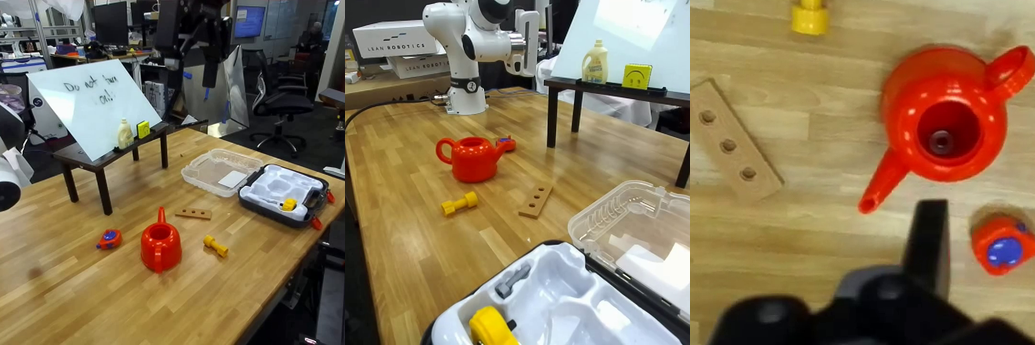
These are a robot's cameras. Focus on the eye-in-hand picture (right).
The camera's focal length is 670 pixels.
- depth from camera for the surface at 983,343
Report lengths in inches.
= 3.7
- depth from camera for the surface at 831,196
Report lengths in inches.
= 25.7
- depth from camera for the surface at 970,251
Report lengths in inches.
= 26.5
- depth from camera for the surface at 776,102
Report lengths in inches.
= 24.2
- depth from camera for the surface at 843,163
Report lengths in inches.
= 25.1
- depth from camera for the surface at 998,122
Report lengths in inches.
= 21.2
